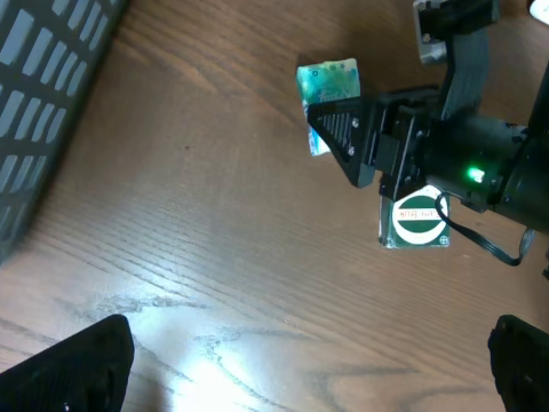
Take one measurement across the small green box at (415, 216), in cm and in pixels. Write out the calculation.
Physical size ≈ 5.5 cm
Endpoints: (380, 218), (438, 216)
Size in the image = √((438 - 380)² + (218 - 216)²) = 58 px
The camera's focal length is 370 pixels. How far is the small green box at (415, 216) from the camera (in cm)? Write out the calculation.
Depth = focal length · physical size / size in the image = 370 · 5.5 / 58 = 35.1 cm
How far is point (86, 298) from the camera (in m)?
0.322
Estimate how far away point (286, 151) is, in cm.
34.4
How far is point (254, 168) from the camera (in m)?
0.340
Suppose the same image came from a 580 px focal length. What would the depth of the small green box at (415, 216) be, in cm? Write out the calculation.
Depth = focal length · physical size / size in the image = 580 · 5.5 / 58 = 55.0 cm
